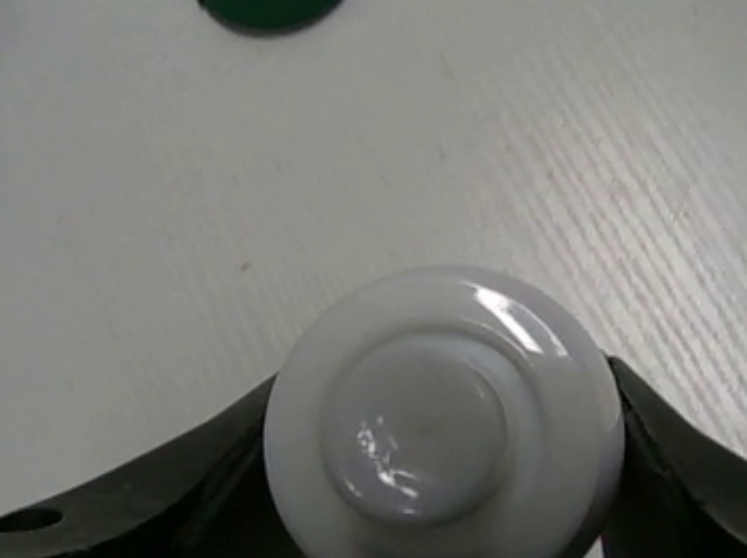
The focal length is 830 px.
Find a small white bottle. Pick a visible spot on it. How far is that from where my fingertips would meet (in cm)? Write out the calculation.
Where the fingertips would meet: pixel (462, 375), depth ≈ 14.9 cm
Small white bottle: pixel (443, 438), depth ≈ 7.8 cm
Forward = object depth − fingertip depth = 7.8 − 14.9 = -7.1 cm
Right of the fingertips ≈ 0.1 cm
Down from the fingertips ≈ -0.2 cm
Distance = √(forward² + right² + down²) = √((-7.1)² + 0.1² + (-0.2)²) = 7.1 cm
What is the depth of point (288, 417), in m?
0.092
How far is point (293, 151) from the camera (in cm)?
23.5
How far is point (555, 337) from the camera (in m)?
0.091
